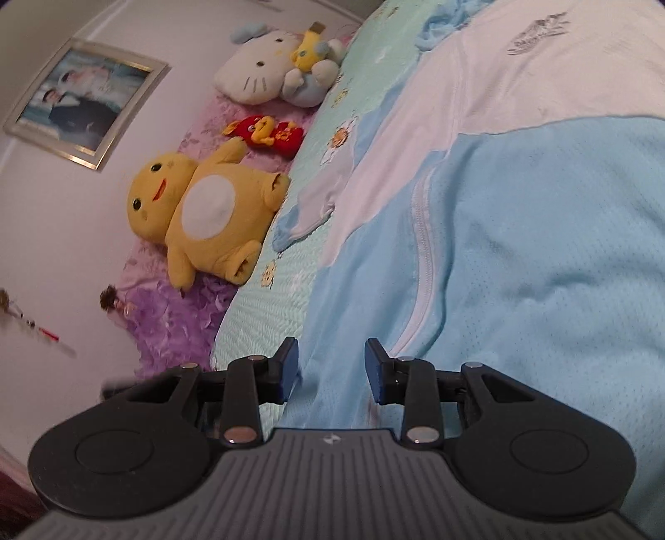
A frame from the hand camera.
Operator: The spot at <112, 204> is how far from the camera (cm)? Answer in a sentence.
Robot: It's 116.9 centimeters away.
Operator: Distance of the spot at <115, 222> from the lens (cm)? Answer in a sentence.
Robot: The camera is 117.2 centimeters from the spot at <115, 222>.
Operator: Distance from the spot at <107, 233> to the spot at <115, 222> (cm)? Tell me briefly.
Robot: ~6.8 centimeters
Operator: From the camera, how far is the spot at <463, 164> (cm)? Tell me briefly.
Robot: Somewhere near 19.0 centimeters.
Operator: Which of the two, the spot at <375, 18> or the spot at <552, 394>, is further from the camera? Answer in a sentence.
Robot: It's the spot at <375, 18>.
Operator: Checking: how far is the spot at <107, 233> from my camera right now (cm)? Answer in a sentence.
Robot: The spot at <107, 233> sits about 115.2 centimeters away.
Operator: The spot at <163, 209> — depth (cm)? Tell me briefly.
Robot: Close to 94.3 centimeters.
